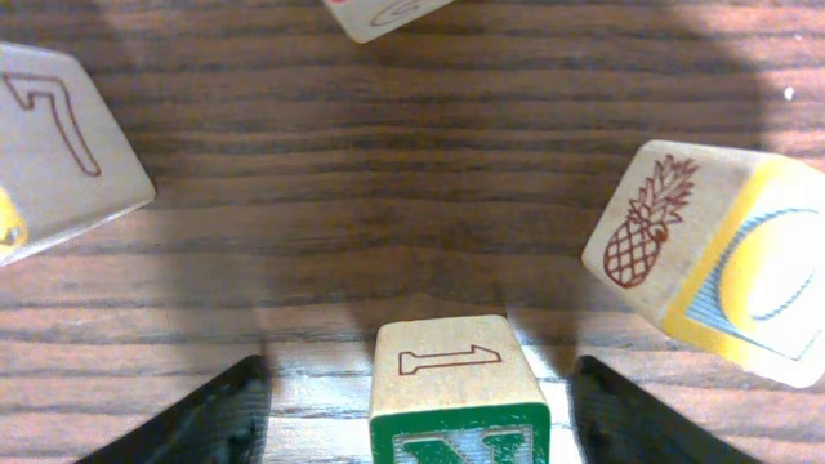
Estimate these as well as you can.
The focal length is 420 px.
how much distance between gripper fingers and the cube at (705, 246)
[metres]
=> 0.064
